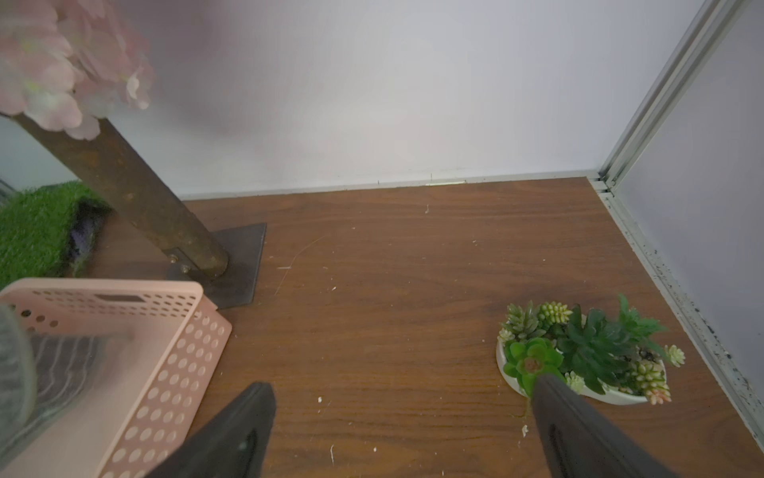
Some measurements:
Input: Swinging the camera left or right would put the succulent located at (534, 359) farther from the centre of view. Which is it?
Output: left
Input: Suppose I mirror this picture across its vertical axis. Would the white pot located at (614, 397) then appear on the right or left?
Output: left
